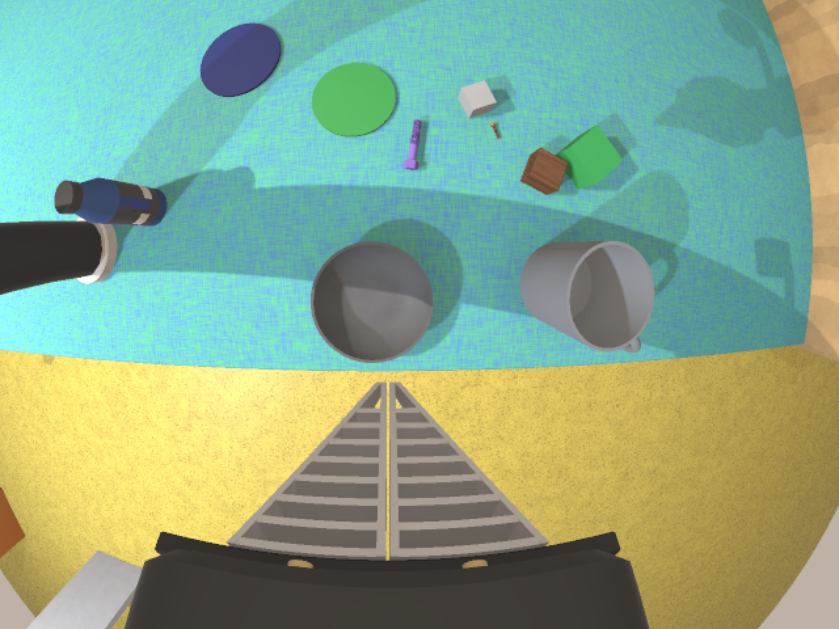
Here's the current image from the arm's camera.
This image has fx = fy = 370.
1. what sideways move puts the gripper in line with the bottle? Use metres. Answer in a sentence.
Compared with the fingertips, the bottle sits off to the side by 0.257 metres to the left.
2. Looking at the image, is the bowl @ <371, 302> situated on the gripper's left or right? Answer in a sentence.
For alignment with the bowl, the direction of travel is left.
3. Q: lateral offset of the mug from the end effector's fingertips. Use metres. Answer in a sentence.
The sideways correction needed to align the end effector with the mug is 0.221 metres to the right.
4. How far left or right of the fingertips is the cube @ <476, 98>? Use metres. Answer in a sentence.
Relative to the jaws, the side-to-side position of the cube @ <476, 98> is 0.086 metres to the right.
